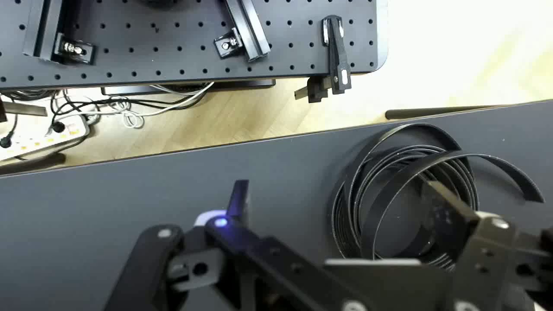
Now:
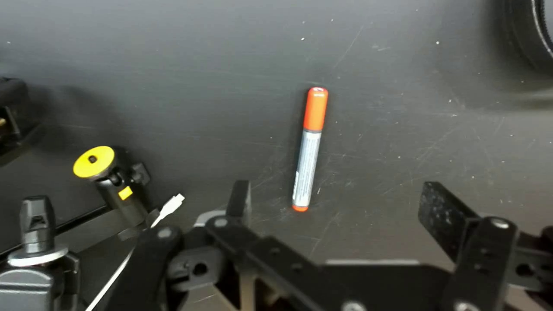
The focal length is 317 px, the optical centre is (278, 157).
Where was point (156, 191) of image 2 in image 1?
out of view
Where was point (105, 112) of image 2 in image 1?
out of view
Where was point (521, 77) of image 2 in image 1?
hidden
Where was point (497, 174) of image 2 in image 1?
out of view
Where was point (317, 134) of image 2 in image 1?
out of view
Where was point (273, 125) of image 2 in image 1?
out of view
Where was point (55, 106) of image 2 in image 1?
out of view
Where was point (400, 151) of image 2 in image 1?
out of view
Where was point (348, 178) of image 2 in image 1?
out of view
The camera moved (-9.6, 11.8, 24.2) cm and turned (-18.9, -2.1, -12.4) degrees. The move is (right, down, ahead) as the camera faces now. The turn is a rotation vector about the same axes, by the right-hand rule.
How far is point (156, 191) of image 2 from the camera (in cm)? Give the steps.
Same point in image 1: out of view, so can't triangulate
Depth ≈ 33.0 cm
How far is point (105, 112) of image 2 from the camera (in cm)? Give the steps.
Same point in image 1: out of view, so can't triangulate
Depth ≈ 28.7 cm
